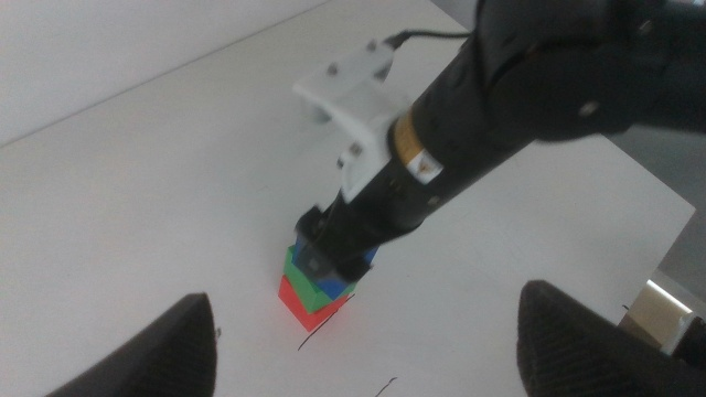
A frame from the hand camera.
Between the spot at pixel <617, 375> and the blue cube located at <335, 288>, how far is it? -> 359 millimetres
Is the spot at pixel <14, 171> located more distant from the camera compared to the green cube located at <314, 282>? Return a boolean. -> true
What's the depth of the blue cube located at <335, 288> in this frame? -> 429 millimetres
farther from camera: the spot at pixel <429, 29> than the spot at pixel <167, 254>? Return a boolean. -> true
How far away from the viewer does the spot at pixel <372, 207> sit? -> 322 millimetres
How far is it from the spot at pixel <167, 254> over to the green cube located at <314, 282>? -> 195 millimetres
